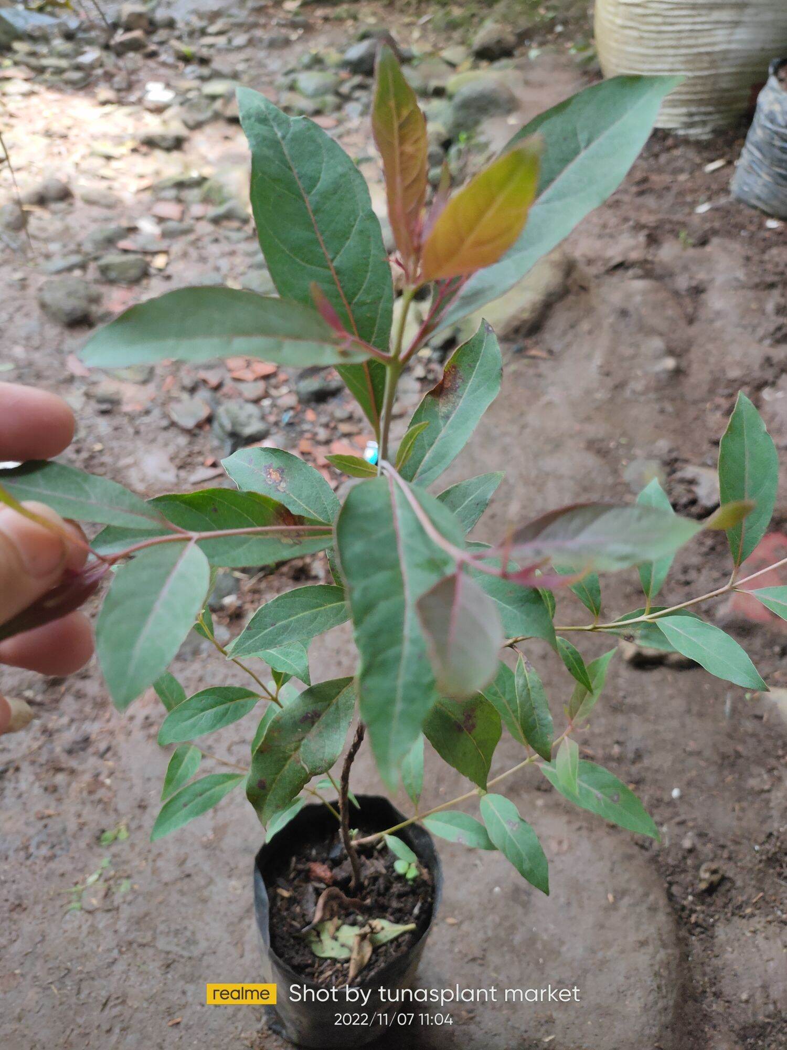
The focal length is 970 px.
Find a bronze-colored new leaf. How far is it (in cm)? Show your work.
Position in the image: (401, 152)
Opposite edges: (388, 47), (411, 268)
Size in the image = √((411 − 388)² + (268 − 47)²) = 222 px
True size ≈ 6.7 cm
Depth = focal length × true size / size in the image = 970 × 6.7 / 222 = 29.3 cm
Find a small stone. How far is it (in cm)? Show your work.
Position in the image: (479, 104)
Opposite edges: (450, 119), (510, 88)
Size in the image = √((510 − 450)² + (119 − 88)²) = 68 px
True size ≈ 8.4 cm
Depth = focal length × true size / size in the image = 970 × 8.4 / 68 = 119.8 cm
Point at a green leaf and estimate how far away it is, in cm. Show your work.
Position in the image: (319, 232)
Opposite edges: (243, 87), (375, 427)
Size in the image = √((375 − 243)² + (427 − 87)²) = 365 px
True size ≈ 12.2 cm
Depth = focal length × true size / size in the image = 970 × 12.2 / 365 = 32.4 cm
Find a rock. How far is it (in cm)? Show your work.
Position in the image: (523, 299)
Opposite edges: (460, 341), (572, 262)
Size in the image = √((572 − 460)² + (341 − 262)²) = 137 px
True size ≈ 13.2 cm
Depth = focal length × true size / size in the image = 970 × 13.2 / 137 = 93.5 cm
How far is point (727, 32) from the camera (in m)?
1.05
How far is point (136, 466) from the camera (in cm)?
81.8
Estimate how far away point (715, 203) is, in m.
1.05
